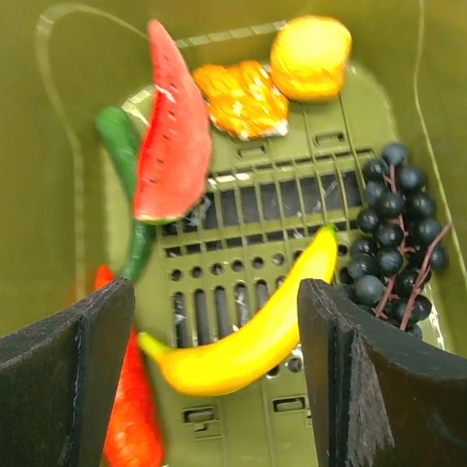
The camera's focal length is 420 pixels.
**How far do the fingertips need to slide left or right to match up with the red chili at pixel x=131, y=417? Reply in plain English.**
From here, 5.9 centimetres left.

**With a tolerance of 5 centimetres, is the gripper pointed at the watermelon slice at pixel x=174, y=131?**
No.

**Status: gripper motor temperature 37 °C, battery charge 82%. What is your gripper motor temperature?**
My gripper motor temperature is 37 °C.

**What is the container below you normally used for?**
It is normally used for holding or carrying things.

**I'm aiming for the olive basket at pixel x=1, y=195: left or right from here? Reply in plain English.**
Left, no doubt.

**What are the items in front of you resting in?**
They are resting in an olive green plastic basket with slots and holes in its bottom.

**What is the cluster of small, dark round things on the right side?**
A bunch of dark grapes

